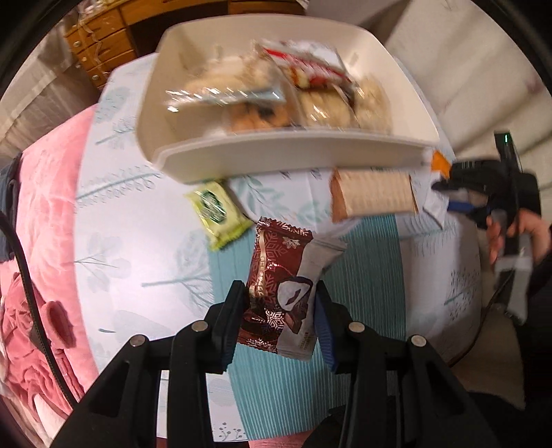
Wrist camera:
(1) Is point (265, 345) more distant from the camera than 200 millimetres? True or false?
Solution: false
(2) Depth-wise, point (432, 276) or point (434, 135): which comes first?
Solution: point (434, 135)
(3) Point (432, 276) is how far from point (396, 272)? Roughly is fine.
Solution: about 71 millimetres
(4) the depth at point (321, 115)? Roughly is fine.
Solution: about 206 millimetres
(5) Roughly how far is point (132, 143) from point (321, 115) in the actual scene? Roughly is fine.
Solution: about 251 millimetres
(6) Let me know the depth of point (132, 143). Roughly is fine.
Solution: about 230 millimetres
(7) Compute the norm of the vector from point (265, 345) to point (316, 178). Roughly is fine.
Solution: about 191 millimetres
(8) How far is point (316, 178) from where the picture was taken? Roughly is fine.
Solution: about 240 millimetres
